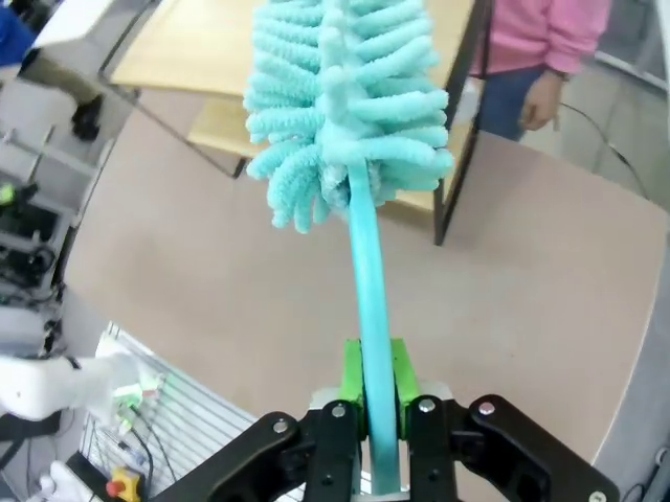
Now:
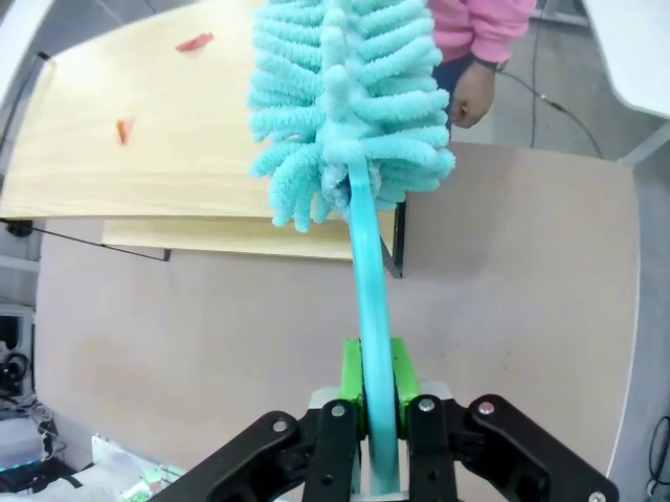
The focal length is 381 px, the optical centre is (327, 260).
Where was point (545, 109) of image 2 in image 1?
[611, 156]
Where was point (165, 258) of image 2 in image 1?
[235, 174]
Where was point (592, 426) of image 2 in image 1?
[575, 440]
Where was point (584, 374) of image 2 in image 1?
[581, 387]
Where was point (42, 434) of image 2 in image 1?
[46, 332]
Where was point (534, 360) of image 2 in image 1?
[539, 357]
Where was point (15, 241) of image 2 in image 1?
[76, 143]
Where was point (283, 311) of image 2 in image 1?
[327, 248]
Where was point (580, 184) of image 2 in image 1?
[619, 213]
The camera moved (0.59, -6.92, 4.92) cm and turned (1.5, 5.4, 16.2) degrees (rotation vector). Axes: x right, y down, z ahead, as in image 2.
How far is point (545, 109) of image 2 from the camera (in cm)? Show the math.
Same point in image 1: (611, 156)
Lens distortion: too large to triangulate
Depth by eye ≈ 130.6 cm
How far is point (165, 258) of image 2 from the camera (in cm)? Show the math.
Same point in image 1: (235, 174)
Lens distortion: too large to triangulate
Depth by eye ≈ 61.7 cm
